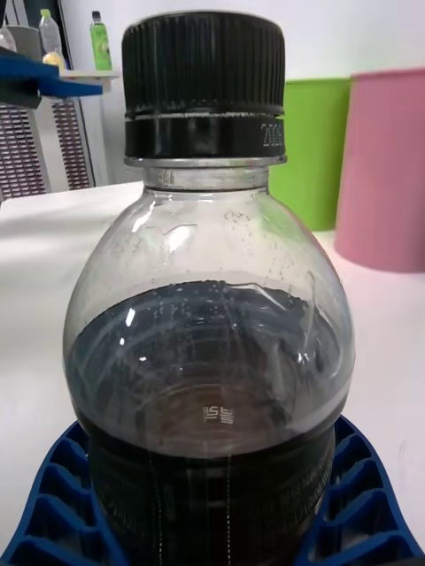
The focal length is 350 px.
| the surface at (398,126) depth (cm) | 36.6 |
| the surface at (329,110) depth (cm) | 48.3 |
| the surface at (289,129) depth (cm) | 51.4 |
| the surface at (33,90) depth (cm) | 47.4 |
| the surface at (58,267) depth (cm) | 47.8 |
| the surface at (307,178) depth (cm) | 53.5 |
